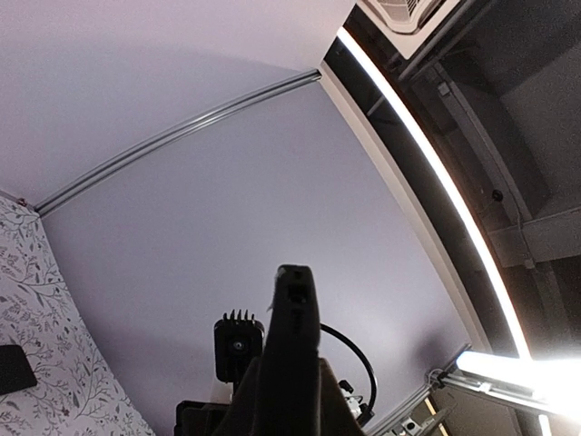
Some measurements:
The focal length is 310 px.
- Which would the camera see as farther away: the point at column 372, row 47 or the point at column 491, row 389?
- The point at column 372, row 47
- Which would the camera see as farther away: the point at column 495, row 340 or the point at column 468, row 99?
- The point at column 495, row 340
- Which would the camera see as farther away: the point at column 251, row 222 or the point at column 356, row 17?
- The point at column 356, row 17
